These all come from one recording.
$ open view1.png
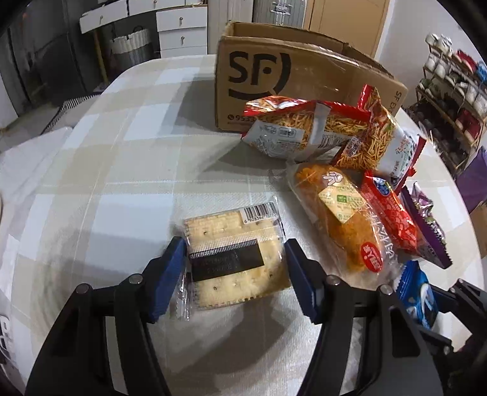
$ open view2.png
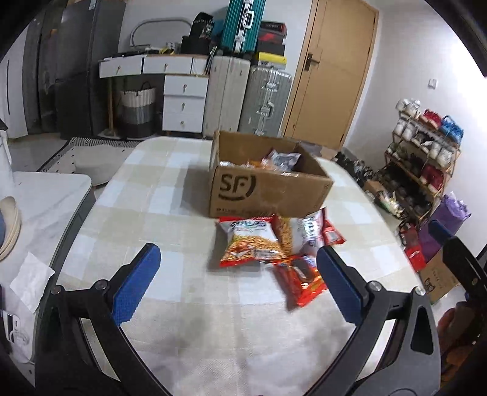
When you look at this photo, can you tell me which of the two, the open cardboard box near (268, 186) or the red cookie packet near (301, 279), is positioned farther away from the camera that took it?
The open cardboard box.
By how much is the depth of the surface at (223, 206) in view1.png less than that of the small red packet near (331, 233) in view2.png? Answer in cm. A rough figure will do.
14 cm.
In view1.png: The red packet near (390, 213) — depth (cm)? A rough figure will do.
12 cm.
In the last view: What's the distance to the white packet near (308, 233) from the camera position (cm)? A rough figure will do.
28 cm.
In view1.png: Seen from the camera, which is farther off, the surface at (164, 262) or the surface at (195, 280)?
The surface at (195, 280).
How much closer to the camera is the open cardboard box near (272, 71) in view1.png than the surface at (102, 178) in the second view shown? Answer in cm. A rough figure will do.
94 cm.
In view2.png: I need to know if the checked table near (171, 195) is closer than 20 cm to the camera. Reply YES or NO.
NO.
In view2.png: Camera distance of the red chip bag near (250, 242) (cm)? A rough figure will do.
25 cm.
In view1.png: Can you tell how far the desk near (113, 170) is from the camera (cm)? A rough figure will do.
17 cm.
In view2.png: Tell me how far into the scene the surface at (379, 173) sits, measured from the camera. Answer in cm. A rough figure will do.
162 cm.
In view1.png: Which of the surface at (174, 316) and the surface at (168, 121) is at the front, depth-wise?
The surface at (174, 316).
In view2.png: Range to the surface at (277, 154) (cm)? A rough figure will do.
42 cm.
